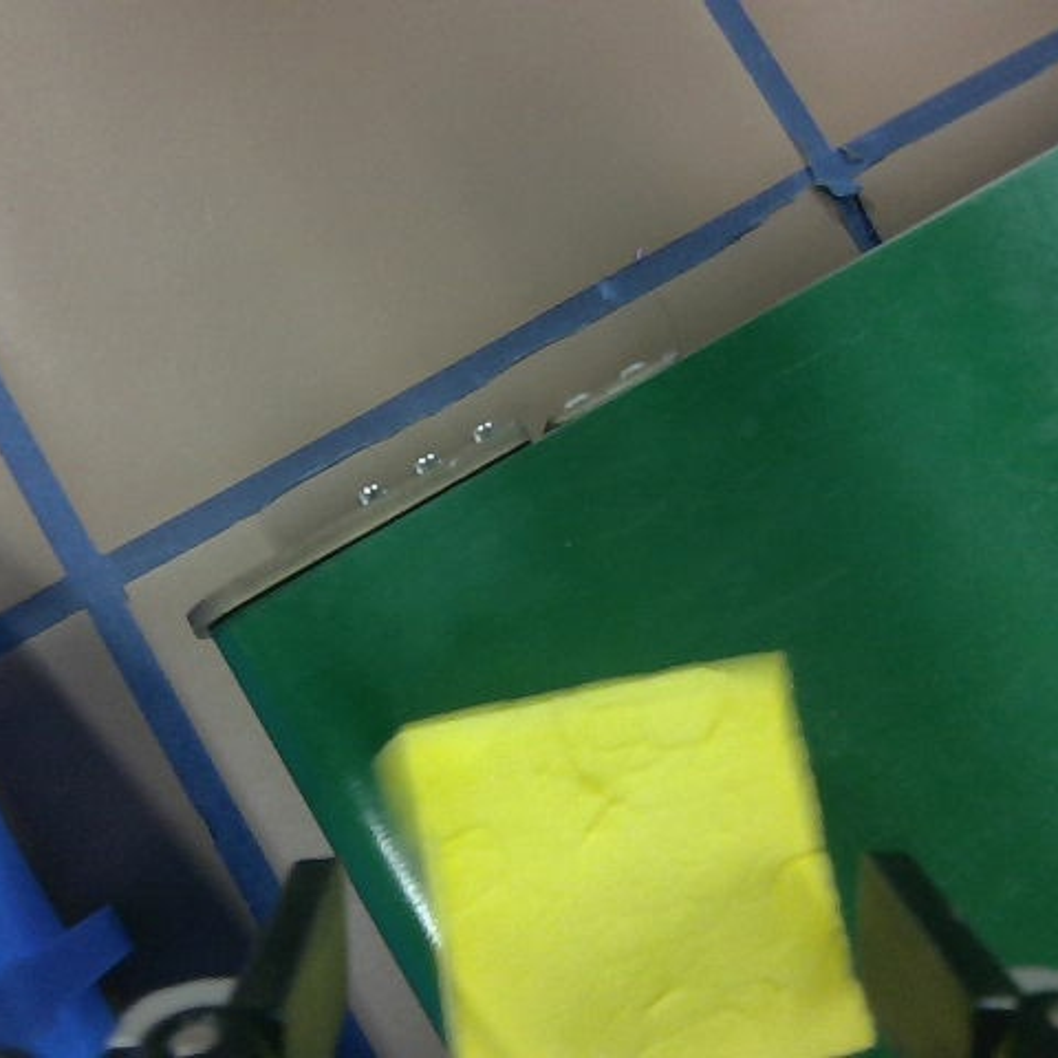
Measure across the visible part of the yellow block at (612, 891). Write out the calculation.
Actual size ~ 6.9 cm
Endpoints: (440, 932), (820, 843)
Size in pixels = sqrt((820 - 440)**2 + (932 - 843)**2) = 390 px
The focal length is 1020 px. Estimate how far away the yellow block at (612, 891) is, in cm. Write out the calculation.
Distance = focal length * actual size / size in pixels = 1020 * 6.9 / 390 = 18.0 cm
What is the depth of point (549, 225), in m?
0.301
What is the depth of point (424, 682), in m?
0.210
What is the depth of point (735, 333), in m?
0.226
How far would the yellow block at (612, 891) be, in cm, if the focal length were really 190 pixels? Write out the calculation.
Distance = focal length * actual size / size in pixels = 190 * 6.9 / 390 = 3.4 cm
